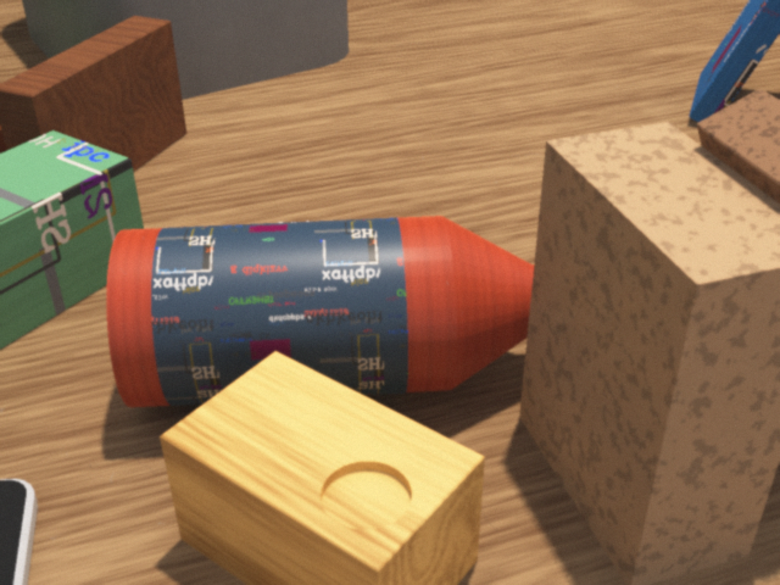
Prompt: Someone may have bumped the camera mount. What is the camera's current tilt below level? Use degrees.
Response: Approx. 35°

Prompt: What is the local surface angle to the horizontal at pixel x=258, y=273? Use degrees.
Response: Approx. 31°

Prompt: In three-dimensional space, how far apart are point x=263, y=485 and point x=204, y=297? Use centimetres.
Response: Approx. 8 centimeters

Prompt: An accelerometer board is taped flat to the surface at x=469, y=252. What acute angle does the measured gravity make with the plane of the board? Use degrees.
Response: Approx. 55°

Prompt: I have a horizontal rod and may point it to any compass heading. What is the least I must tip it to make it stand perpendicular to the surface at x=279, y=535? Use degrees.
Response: Approx. 0°

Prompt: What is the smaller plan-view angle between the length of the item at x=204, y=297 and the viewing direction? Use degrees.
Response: Approx. 86°

